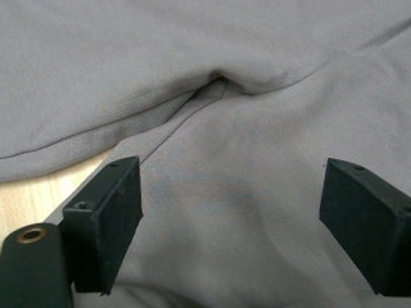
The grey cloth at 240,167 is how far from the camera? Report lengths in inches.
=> 5.7 in
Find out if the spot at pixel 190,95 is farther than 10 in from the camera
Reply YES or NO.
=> NO
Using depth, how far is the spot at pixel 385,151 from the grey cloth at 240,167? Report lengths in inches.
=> 3.2 in
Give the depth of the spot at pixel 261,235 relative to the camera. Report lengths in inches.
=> 5.1 in
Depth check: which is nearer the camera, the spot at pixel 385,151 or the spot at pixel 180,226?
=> The spot at pixel 180,226
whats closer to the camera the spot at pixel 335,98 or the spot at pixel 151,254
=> The spot at pixel 151,254
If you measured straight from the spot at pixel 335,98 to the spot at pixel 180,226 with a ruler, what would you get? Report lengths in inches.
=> 4.6 in
